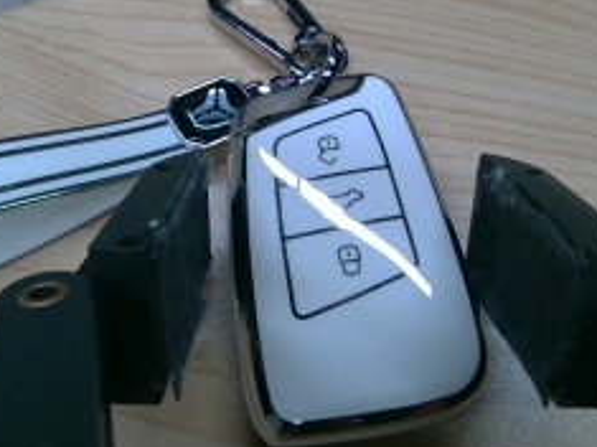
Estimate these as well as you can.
If the camera were focused on the white key fob located at 359,331, would switching to the chrome carabiner located at 311,64 mean focusing nearer? Answer: no
Raising the minimum range of a depth filter until one of the white key fob located at 359,331 or the chrome carabiner located at 311,64 is dropped, which goes first? Answer: the white key fob
